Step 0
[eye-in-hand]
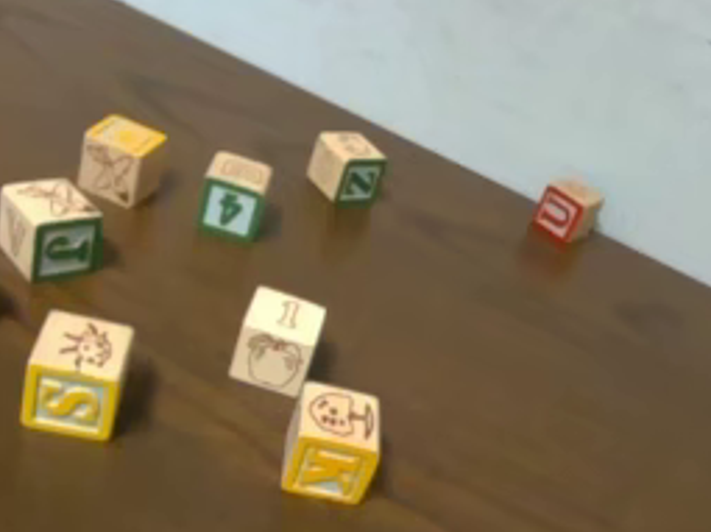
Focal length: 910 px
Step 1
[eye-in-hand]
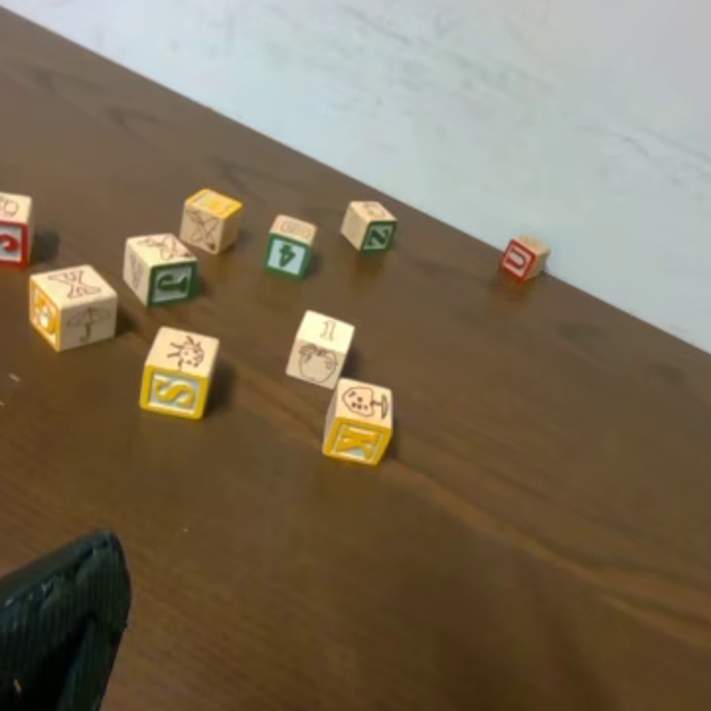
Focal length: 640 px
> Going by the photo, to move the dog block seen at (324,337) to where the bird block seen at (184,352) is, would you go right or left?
Left
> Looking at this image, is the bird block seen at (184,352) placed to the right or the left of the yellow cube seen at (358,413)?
Left
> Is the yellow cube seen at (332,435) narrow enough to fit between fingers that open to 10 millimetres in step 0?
Nope
